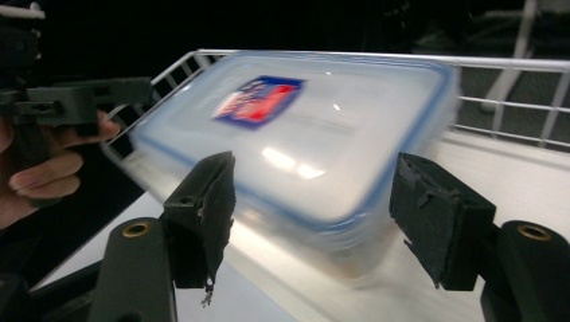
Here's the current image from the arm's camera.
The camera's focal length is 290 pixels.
What depth would a depth sensor at the camera report for the surface at (x=176, y=227) in millimeters? Reply in plain English. The surface at (x=176, y=227) sits about 73 mm away.
Measure how far the surface at (x=528, y=185) and the surface at (x=239, y=278) are from each other. [millimeters] Reply in plain English. ~390 mm
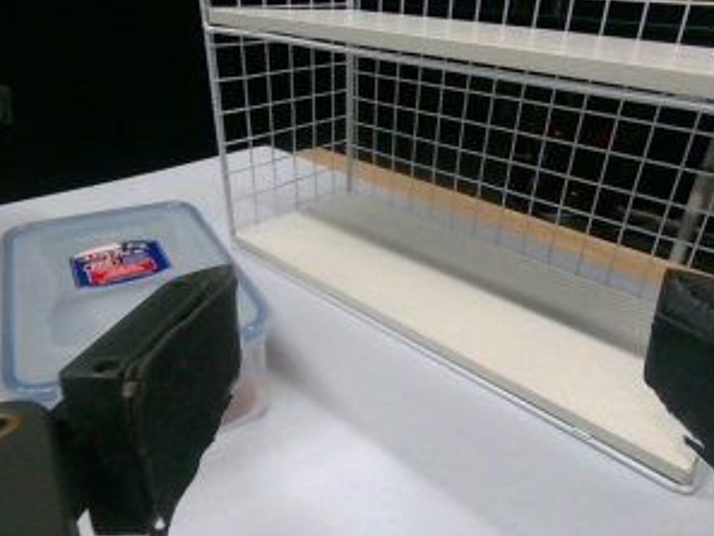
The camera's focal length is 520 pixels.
What depth would a depth sensor at the camera report for the surface at (x=133, y=505) in millimeters? Reply in plain English. The surface at (x=133, y=505) sits about 68 mm away.
Measure how far the box at (x=111, y=282) and the surface at (x=698, y=515) are from each other. [millimeters] Reply in plain English. ~332 mm
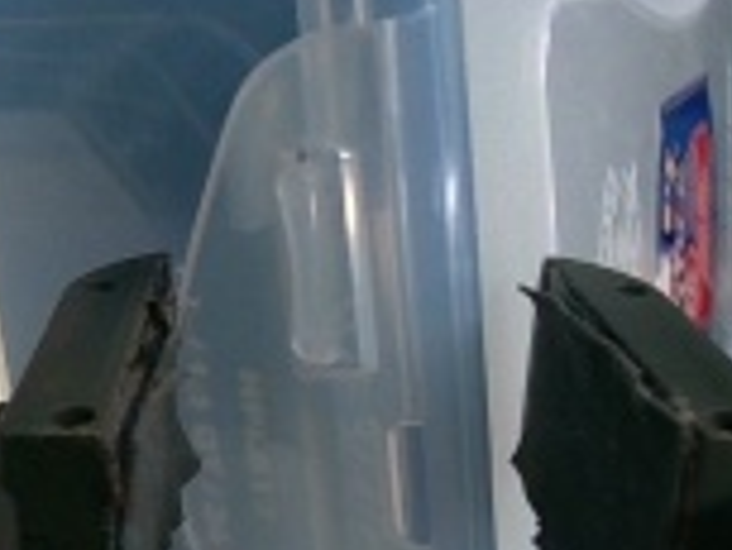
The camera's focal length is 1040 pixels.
What depth would a depth sensor at the camera report for the surface at (x=375, y=160) in millimeters? Reply in plain English. The surface at (x=375, y=160) sits about 113 mm away.
Measure how far the surface at (x=399, y=284) and the surface at (x=676, y=356) are from each other. [millimeters] Reply in plain English. ~34 mm
